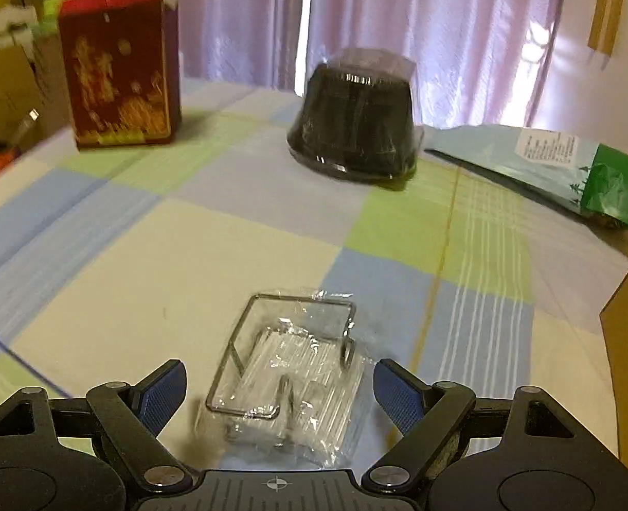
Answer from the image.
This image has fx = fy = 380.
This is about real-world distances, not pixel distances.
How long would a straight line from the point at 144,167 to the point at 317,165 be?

14.4 cm

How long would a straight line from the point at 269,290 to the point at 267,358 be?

4.6 cm

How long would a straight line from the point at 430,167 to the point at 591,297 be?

18.6 cm

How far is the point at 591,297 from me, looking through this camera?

24.6 cm

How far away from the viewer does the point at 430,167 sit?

34.4 cm

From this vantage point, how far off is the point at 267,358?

18.0 cm

